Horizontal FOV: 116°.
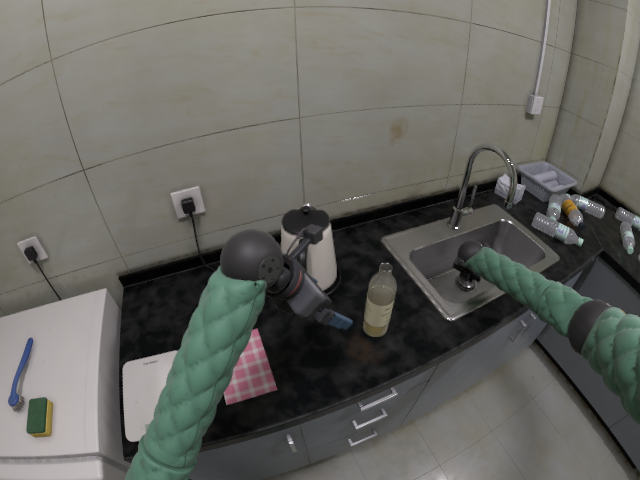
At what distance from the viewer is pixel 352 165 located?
97.2 centimetres

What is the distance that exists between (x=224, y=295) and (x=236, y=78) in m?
0.56

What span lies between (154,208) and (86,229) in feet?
0.74

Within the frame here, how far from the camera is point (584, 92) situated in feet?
3.37

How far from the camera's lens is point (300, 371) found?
26.95 inches

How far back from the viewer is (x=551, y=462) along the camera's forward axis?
966 millimetres

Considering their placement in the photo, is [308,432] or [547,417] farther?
[547,417]

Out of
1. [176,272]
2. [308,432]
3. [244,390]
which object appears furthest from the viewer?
[176,272]

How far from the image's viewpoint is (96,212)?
0.73 meters

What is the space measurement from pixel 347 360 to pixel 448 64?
0.94 metres

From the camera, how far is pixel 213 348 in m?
0.37

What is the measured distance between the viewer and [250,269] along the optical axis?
390 mm

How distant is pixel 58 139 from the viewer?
571 mm

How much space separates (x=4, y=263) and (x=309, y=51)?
1127mm

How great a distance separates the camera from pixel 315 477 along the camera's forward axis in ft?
3.55

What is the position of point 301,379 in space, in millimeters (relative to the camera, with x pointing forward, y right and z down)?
(668, -42, 315)

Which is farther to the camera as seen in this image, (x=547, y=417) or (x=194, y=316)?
(x=547, y=417)

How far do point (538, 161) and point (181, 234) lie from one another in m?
1.70

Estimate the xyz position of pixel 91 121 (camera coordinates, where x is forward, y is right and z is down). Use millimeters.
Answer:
(591, -554, -287)

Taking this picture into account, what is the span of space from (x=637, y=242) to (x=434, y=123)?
122.4 cm

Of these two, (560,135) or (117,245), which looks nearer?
(117,245)

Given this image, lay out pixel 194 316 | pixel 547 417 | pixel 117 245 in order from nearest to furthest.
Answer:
1. pixel 194 316
2. pixel 117 245
3. pixel 547 417

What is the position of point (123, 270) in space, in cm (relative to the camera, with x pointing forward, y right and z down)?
(86.6, -62.1, 9.6)
